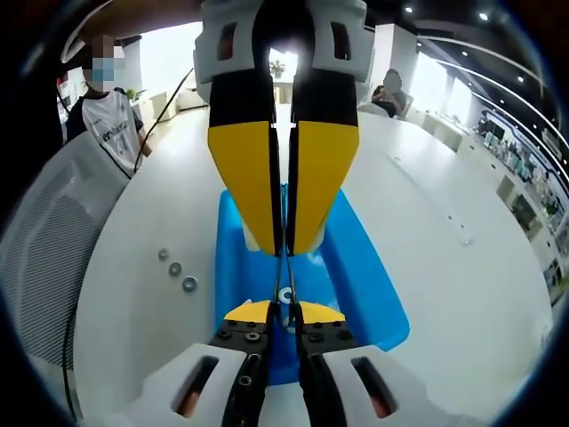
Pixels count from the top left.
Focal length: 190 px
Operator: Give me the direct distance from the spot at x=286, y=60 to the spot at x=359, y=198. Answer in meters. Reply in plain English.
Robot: Around 3.291 meters, point to point.
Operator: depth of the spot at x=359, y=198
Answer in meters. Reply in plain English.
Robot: 0.265 meters, roughly.
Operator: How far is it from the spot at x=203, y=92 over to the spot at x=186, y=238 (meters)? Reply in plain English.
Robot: I get 0.179 meters.
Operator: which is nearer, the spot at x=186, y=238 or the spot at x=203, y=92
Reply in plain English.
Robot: the spot at x=203, y=92
